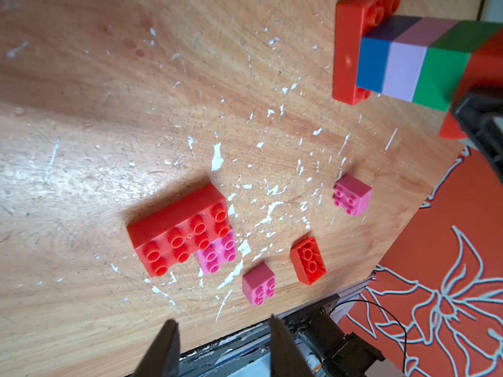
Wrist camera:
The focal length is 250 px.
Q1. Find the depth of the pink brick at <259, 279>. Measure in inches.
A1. approximately 10.4 inches

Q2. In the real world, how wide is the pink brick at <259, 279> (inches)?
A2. approximately 1.5 inches

